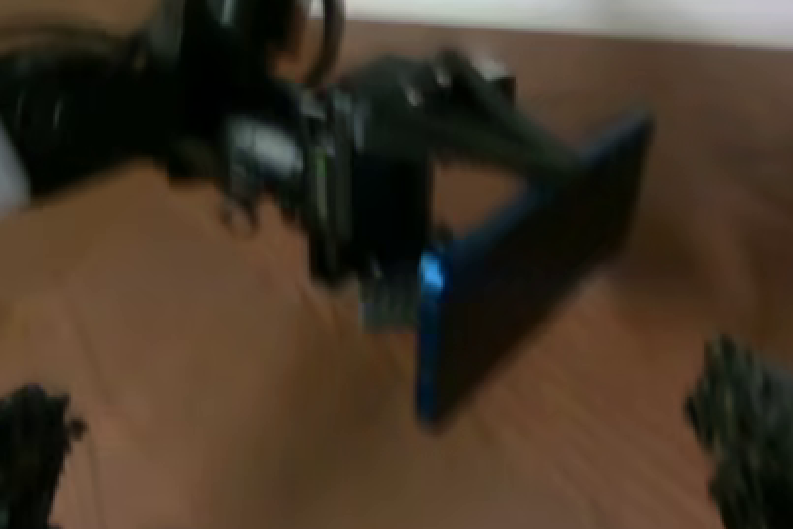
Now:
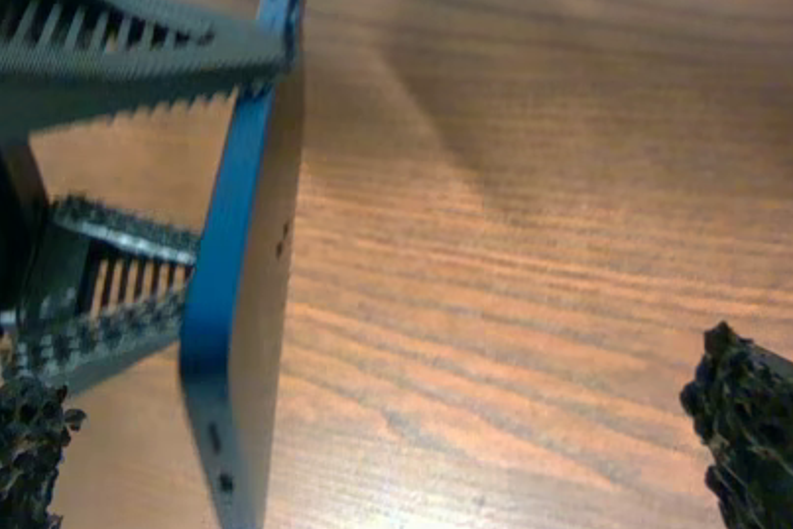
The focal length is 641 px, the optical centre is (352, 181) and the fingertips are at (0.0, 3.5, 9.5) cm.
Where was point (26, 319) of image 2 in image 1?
[385, 279]
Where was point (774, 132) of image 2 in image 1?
out of view
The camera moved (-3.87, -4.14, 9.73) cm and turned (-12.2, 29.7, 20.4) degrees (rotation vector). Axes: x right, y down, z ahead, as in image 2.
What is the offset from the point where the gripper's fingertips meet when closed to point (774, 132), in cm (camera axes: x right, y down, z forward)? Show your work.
In image 1: out of view, so can't triangulate
Estimated depth ≈ 27.4 cm
Right of the camera ≈ 18.3 cm
Down from the camera ≈ -2.1 cm
Offset = (right, down, depth) - fingertips = (18.3, -2.1, 27.4) - (0.0, 3.5, 9.5) = (18.3, -5.6, 17.9) cm
Between the fingers? no
